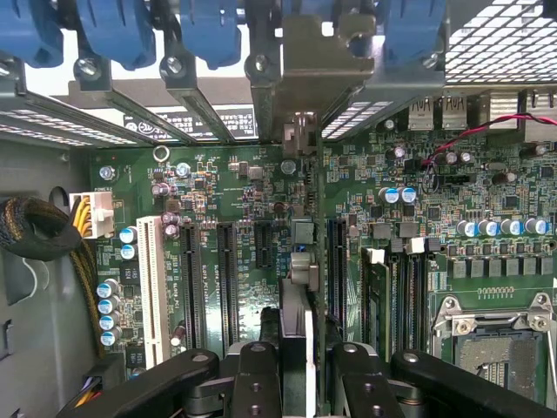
The spot at pixel column 199, row 74 and the square silver processor socket located at column 496, row 340 are 21.8 cm apart.
The distance between the lens and the square silver processor socket located at column 496, row 340 is 20.1 cm.
The spot at pixel column 63, row 131 has a depth from the camera of 13.1 cm.
The z-distance from the camera to the spot at pixel column 472, row 69 is 13.5 cm.
The camera is separated from the spot at pixel column 535, row 187 by 19.7 cm.
The camera is separated from the spot at pixel column 478, row 358 by 20.1 cm.
The camera sees the spot at pixel column 66, row 279 at a depth of 17.7 cm.
